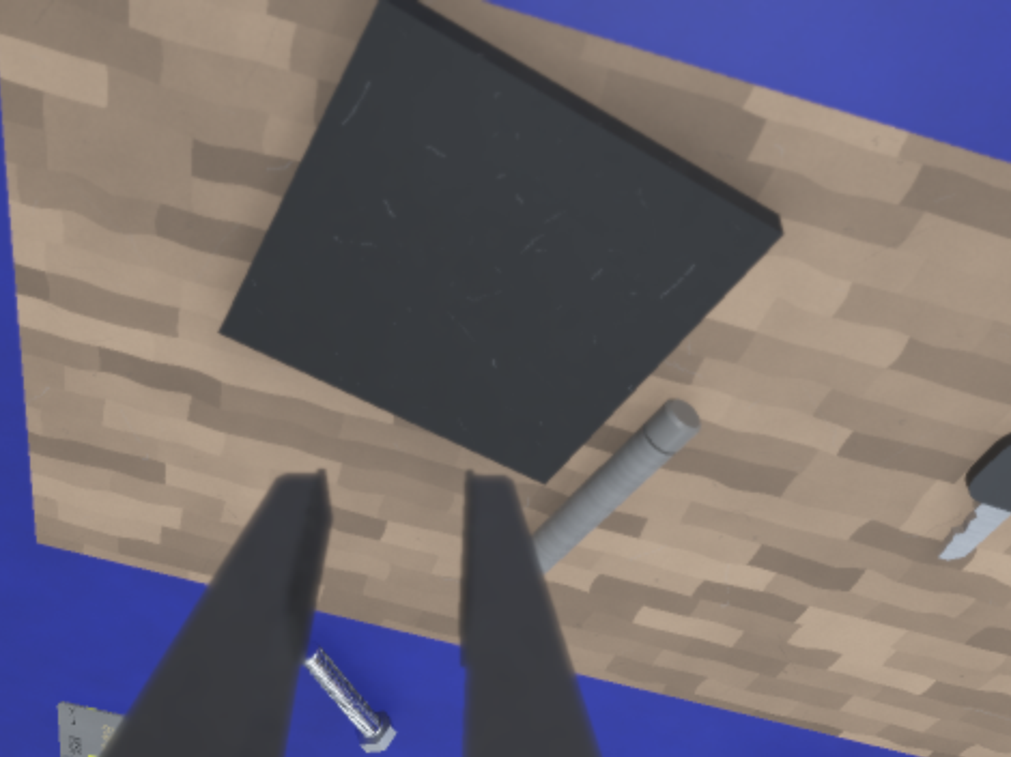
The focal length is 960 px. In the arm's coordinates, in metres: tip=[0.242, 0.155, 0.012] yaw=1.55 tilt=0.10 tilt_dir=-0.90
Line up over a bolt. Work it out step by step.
Bolt: at (351, 702)
Spot straight below the gripper: (488, 75)
Error right in the picture ≈ -0.046 m
Error up in the picture ≈ -0.222 m
Picture right, in the arm's axes = (cos(yaw), sin(yaw)) = (cos(1.55), sin(1.55)) = (0.021, 1.000)
Picture up, in the arm's axes = (-sin(yaw), cos(yaw)) = (-1.000, 0.021)
Move = error right * picture right + error up * picture up = -0.046 * (0.021, 1.000) + (-0.222) * (-1.000, 0.021) = (0.221, -0.051) m
New position = tip + move = (0.242, 0.155) + (0.221, -0.051) = (0.463, 0.104) m
Length of the move = sqrt(0.221^2 + (-0.051)^2) = 0.227 m
Lined up before moving (within 0.02 m)? 0.227 >= 0.02, so no
